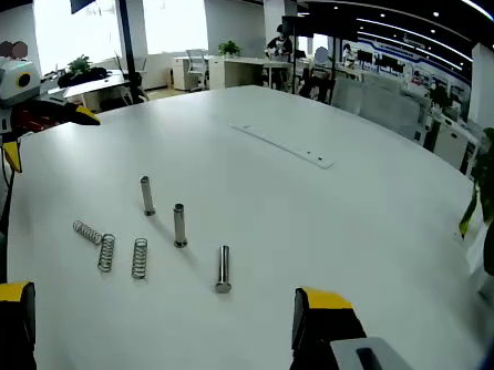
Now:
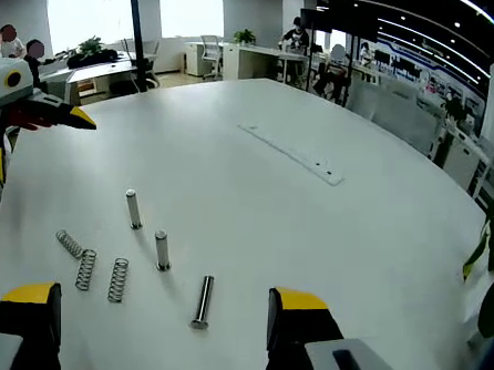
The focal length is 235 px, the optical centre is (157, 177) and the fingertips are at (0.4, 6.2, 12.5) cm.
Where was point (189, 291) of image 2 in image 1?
[208, 262]
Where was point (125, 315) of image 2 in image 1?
[149, 289]
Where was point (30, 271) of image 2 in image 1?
[47, 261]
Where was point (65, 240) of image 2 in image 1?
[83, 230]
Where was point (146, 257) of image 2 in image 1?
[163, 237]
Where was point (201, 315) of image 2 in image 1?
[222, 278]
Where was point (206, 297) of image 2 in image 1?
[224, 263]
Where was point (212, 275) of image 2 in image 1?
[227, 245]
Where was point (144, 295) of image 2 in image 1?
[165, 269]
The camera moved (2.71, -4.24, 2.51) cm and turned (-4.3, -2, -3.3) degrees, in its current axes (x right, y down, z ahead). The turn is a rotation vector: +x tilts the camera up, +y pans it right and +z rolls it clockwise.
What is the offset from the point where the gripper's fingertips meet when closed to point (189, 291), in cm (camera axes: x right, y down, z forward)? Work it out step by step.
Same point in image 1: (208, 262)
Lens distortion: too large to triangulate
Depth by eye ≈ 23.2 cm
Right of the camera ≈ 3.5 cm
Down from the camera ≈ 12.3 cm
From the fingertips = (right, down, depth) − fingertips = (3.5, 12.3, 23.2) − (0.4, 6.2, 12.5) = (3.1, 6.1, 10.7) cm
Between the fingers? no
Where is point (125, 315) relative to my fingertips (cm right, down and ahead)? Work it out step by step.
Same point in image 1: (149, 289)
Lens distortion: too large to triangulate
Depth by eye ≈ 21.3 cm
Right of the camera ≈ -3.3 cm
Down from the camera ≈ 14.2 cm
From the fingertips = (right, down, depth) − fingertips = (-3.3, 14.2, 21.3) − (0.4, 6.2, 12.5) = (-3.7, 8.0, 8.8) cm
Between the fingers? no
